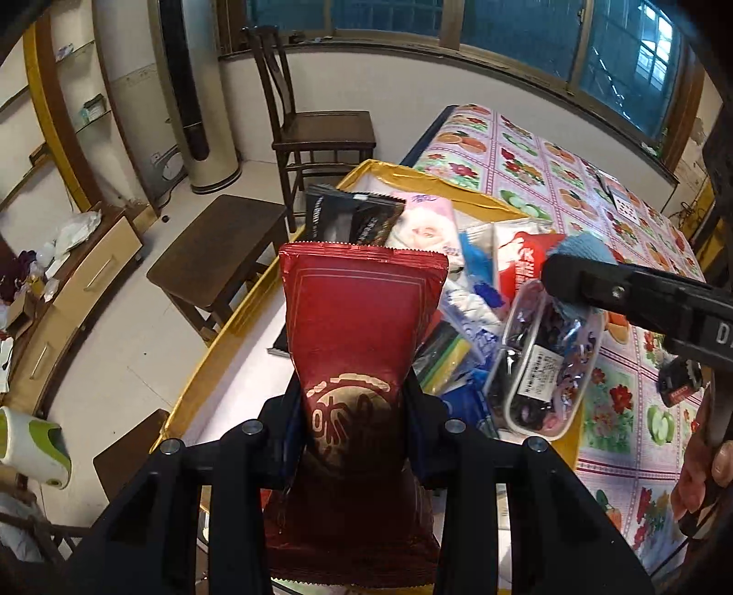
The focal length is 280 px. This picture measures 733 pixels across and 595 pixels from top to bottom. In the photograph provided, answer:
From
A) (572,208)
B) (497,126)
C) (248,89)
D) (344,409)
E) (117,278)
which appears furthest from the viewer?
(248,89)

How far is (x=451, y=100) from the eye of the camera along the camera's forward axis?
1045mm

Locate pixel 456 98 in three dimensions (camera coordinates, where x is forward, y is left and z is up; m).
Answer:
(1.027, -0.493, 0.961)

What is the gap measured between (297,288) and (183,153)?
191.4 cm

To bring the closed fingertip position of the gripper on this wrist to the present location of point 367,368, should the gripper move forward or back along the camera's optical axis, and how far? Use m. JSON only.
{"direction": "back", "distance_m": 0.037}

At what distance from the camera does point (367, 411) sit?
3.50 inches

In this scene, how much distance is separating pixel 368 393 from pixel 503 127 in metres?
0.657

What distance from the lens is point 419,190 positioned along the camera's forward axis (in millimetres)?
269

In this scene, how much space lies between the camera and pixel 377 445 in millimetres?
86

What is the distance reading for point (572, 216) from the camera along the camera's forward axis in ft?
1.094

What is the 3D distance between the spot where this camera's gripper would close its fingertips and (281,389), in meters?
0.070

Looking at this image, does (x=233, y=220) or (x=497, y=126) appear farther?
(x=233, y=220)

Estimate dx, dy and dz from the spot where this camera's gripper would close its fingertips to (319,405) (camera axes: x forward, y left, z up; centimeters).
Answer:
(-4.0, 1.1, -0.1)

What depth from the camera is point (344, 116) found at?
1.174 meters

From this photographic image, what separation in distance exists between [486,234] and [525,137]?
1.800 feet

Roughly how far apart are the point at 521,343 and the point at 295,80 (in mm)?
1720

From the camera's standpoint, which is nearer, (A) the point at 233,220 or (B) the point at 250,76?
(A) the point at 233,220

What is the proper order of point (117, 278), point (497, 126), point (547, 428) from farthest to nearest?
1. point (117, 278)
2. point (497, 126)
3. point (547, 428)

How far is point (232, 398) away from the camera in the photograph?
16.9 centimetres

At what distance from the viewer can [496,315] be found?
0.164 m

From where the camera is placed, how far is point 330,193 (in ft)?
0.599

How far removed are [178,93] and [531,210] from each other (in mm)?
1717

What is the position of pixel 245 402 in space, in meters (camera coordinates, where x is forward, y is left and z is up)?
(0.169, 0.071, -0.068)

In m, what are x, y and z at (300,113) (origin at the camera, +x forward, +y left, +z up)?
(1.200, 0.264, 0.953)

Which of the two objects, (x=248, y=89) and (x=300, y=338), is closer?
(x=300, y=338)

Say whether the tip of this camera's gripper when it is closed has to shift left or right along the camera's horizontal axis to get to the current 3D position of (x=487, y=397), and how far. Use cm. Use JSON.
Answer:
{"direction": "right", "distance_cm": 7.5}

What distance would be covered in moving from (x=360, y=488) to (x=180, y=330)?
121.0 cm
